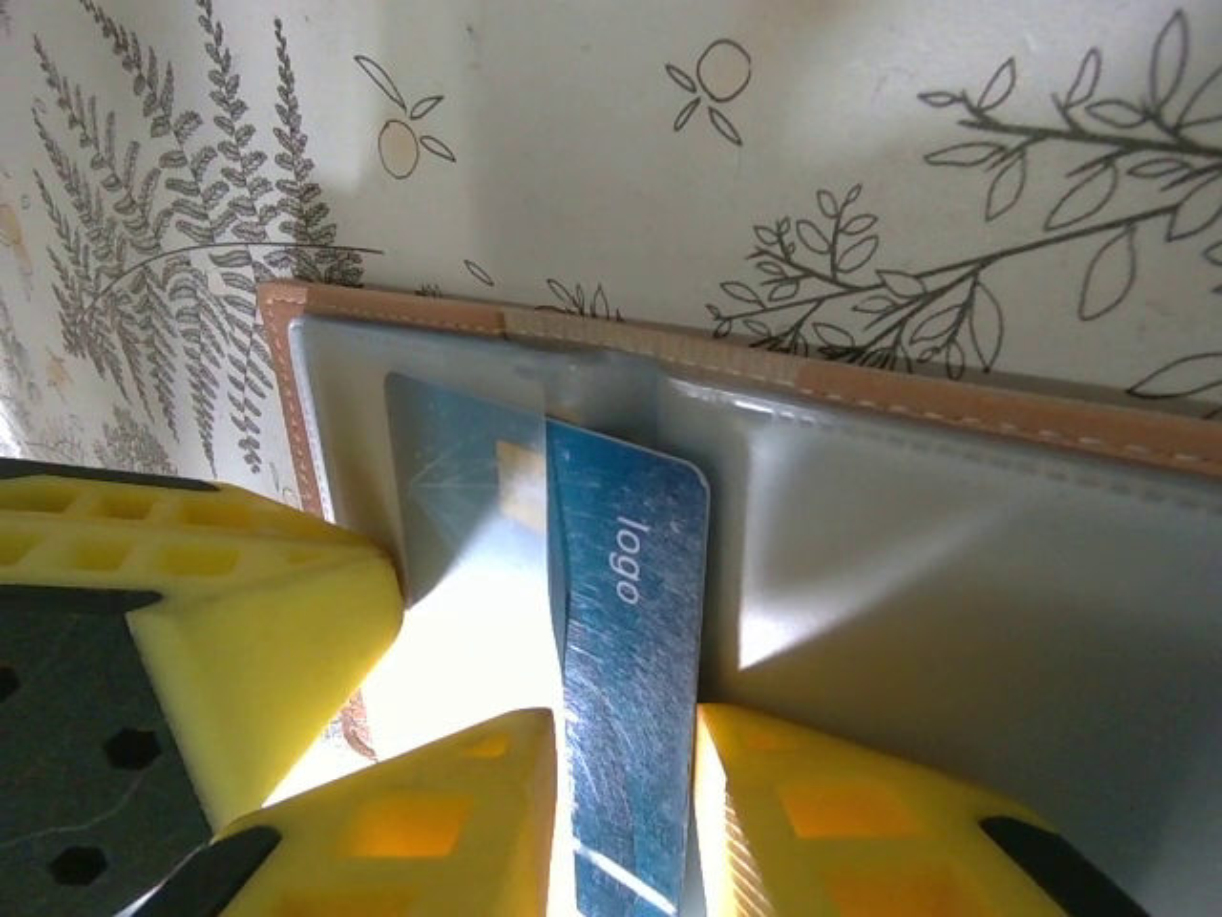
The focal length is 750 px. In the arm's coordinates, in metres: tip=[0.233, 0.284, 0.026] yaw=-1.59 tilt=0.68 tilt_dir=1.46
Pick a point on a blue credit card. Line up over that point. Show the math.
Blue credit card: pixel (621, 575)
Where the gripper would land: (648, 721)
Offset right in the picture ≈ -0.003 m
Offset up in the picture ≈ 0.021 m
Picture right, in the arm's axes = (cos(yaw), sin(yaw)) = (cos(-1.59), sin(-1.59)) = (-0.019, -1.000)
Picture up, in the arm's axes = (-sin(yaw), cos(yaw)) = (1.000, -0.019)
Move = offset right * picture right + offset up * picture up = -0.003 * (-0.019, -1.000) + 0.021 * (1.000, -0.019) = (0.021, 0.003) m
Goal = tip + move = (0.233, 0.284) + (0.021, 0.003) = (0.254, 0.287) m
Length of the move = sqrt(0.021^2 + 0.003^2) = 0.021 m
Already lined up (within 0.02 m)? 0.021 >= 0.02, so no
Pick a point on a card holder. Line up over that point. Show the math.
Card holder: pixel (957, 593)
Where the gripper would land: (648, 721)
Offset right in the picture ≈ 0.032 m
Offset up in the picture ≈ 0.029 m
Picture right, in the arm's axes = (cos(yaw), sin(yaw)) = (cos(-1.59), sin(-1.59)) = (-0.019, -1.000)
Picture up, in the arm's axes = (-sin(yaw), cos(yaw)) = (1.000, -0.019)
Move = offset right * picture right + offset up * picture up = 0.032 * (-0.019, -1.000) + 0.029 * (1.000, -0.019) = (0.028, -0.033) m
Goal = tip + move = (0.233, 0.284) + (0.028, -0.033) = (0.261, 0.251) m
Length of the move = sqrt(0.028^2 + (-0.033)^2) = 0.043 m
Already lined up (within 0.02 m)? 0.043 >= 0.02, so no
